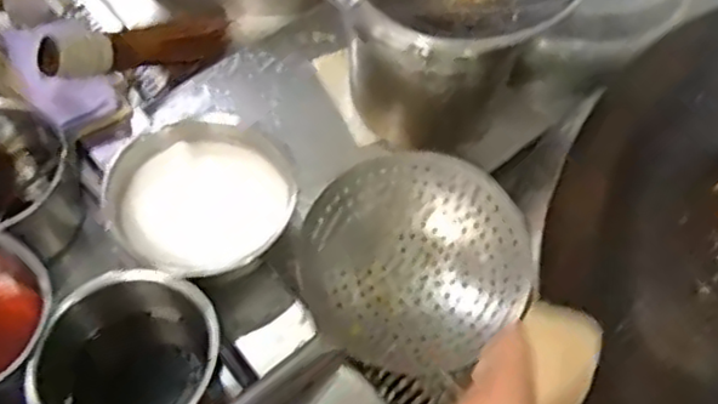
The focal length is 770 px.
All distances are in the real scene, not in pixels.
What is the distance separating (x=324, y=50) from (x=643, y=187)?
1.610 feet

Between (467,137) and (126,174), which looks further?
(467,137)

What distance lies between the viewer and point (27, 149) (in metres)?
0.836

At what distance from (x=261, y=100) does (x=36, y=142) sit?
0.267m

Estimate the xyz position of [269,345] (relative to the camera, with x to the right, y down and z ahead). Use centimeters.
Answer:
(-8.9, 14.2, 78.4)

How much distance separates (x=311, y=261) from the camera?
0.810 metres

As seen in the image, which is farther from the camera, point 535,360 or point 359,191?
point 359,191

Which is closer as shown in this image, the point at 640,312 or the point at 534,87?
the point at 640,312

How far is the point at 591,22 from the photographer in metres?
0.978

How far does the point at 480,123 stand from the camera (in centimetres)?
89.3

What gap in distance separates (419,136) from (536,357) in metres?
0.446

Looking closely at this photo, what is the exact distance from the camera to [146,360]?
816 millimetres

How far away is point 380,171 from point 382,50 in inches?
5.29

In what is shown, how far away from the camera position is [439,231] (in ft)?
2.766

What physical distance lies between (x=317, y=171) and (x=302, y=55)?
0.551 feet

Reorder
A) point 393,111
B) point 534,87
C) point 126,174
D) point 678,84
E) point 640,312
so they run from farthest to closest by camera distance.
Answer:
point 534,87
point 393,111
point 126,174
point 640,312
point 678,84

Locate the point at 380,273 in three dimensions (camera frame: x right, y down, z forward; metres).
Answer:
(0.023, 0.076, 0.834)

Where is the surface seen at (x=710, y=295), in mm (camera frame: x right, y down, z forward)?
(301, 79, 660)

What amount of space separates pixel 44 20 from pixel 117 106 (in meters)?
0.188

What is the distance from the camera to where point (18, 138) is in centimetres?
83.1

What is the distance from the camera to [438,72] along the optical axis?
76.4 centimetres

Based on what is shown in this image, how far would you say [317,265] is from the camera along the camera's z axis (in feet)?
2.658

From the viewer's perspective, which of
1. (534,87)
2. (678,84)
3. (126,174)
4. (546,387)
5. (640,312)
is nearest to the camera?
(546,387)
